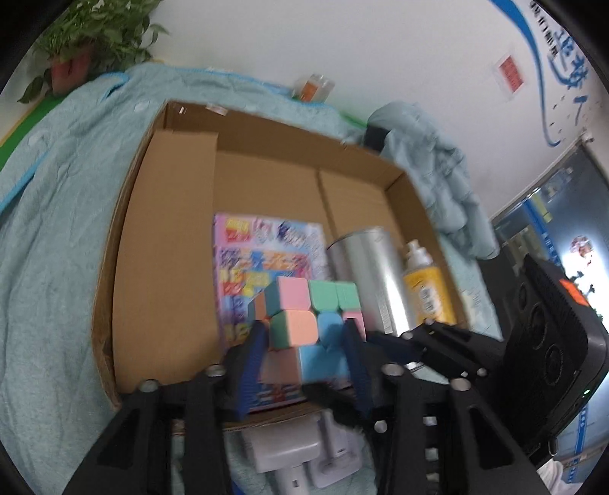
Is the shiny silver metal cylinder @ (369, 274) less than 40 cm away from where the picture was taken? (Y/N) Y
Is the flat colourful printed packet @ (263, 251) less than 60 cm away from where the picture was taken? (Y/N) Y
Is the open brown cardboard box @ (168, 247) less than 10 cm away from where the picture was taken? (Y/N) N
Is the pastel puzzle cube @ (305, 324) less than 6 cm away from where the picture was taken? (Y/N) N
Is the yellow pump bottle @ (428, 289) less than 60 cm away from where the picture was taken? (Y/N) Y
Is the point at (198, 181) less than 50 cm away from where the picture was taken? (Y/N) Y
